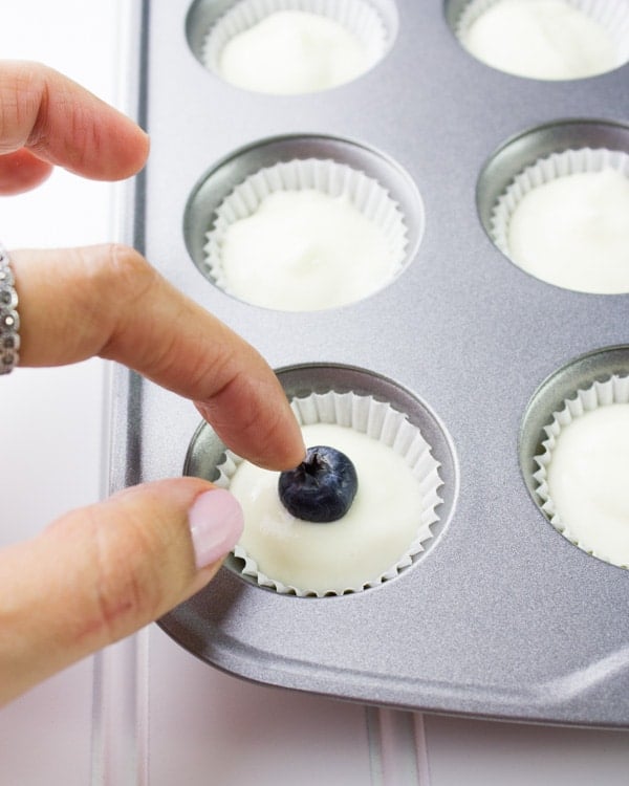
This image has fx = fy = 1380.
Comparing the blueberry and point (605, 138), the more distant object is point (605, 138).
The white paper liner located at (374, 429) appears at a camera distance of 27.0 cm.
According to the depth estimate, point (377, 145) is 29.8 cm from the camera.
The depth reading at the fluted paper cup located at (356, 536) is 25.5 cm.
